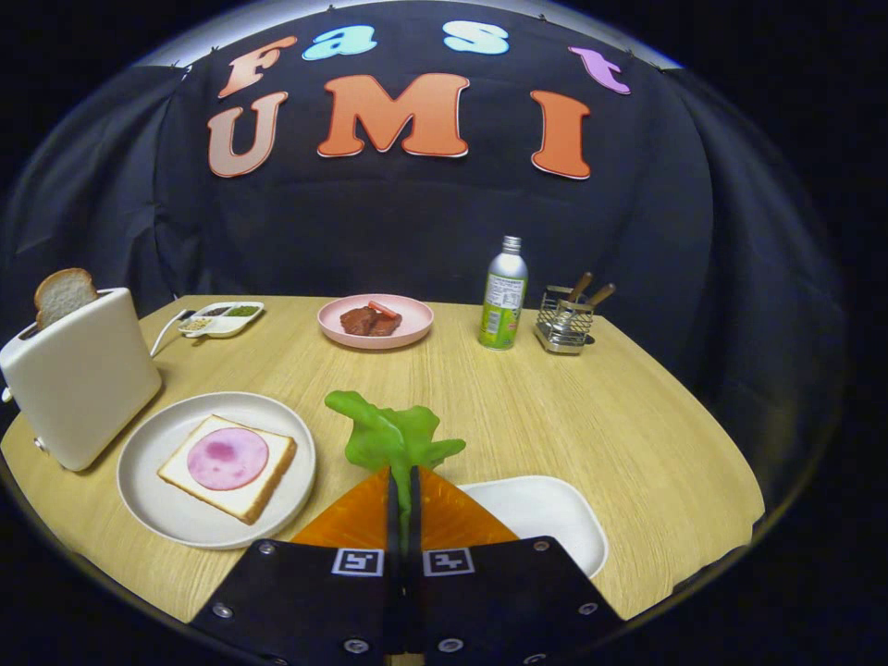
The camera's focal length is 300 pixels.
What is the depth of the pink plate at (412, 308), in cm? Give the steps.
Physical size ≈ 20.8 cm
Edges: (318, 321), (432, 321)
Size in the image = 432 - 318 = 114 px
Depth = focal length * physical size / size in the image = 300 * 20.8 / 114 = 54.7 cm
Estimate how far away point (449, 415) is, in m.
0.33
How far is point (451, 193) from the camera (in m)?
0.62
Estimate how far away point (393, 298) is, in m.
0.62
